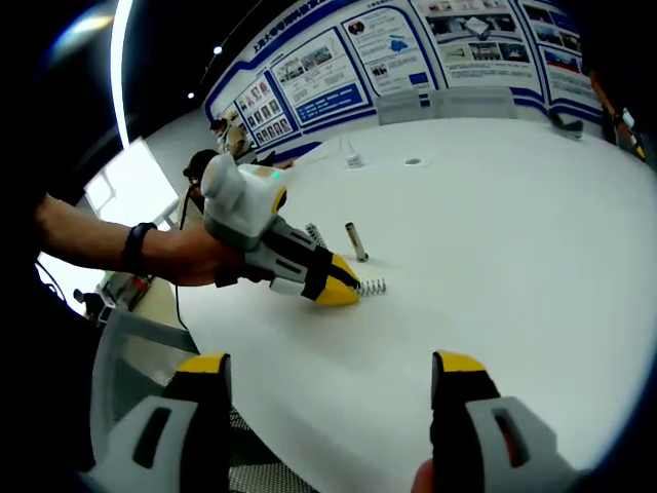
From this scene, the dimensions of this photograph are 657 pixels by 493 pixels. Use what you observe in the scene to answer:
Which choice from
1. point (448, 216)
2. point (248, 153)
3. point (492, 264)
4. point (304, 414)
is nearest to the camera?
point (304, 414)

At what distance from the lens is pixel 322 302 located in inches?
8.82

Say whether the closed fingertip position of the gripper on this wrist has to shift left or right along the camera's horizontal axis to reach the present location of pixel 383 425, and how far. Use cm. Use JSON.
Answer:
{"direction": "right", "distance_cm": 3.8}

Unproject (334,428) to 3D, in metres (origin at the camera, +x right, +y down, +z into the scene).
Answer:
(0.001, 0.152, 0.143)

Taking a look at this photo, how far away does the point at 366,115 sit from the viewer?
203.7 centimetres

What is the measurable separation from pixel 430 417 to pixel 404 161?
1.778 ft

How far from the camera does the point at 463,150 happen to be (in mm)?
441

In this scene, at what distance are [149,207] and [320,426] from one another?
469.3cm

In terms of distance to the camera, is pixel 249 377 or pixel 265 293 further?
pixel 265 293

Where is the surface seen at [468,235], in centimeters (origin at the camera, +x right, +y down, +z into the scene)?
(18.1, -2.5, 24.6)

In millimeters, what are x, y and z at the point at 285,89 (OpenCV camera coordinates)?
(-625, -2208, 2237)

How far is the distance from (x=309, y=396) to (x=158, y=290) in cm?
390.3

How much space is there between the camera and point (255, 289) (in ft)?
1.121

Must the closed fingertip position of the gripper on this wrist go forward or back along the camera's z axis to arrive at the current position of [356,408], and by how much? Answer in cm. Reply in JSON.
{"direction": "forward", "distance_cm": 2.8}

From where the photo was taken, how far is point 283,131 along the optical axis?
285.4 cm

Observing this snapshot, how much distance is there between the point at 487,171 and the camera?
33.5 cm

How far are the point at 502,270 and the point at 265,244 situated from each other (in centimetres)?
26.0

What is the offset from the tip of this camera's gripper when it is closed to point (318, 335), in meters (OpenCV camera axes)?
(-0.019, 0.029, 0.104)

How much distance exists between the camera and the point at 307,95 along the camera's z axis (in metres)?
2.169

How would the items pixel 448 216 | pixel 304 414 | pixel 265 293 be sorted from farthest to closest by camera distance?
pixel 265 293, pixel 448 216, pixel 304 414

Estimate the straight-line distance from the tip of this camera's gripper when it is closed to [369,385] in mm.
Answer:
75

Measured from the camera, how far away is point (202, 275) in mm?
194

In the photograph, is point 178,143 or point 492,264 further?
point 178,143

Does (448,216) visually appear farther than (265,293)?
No

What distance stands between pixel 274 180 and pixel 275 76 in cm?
312.6

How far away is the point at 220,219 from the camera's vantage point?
169 millimetres

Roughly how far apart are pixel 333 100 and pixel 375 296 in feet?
8.584
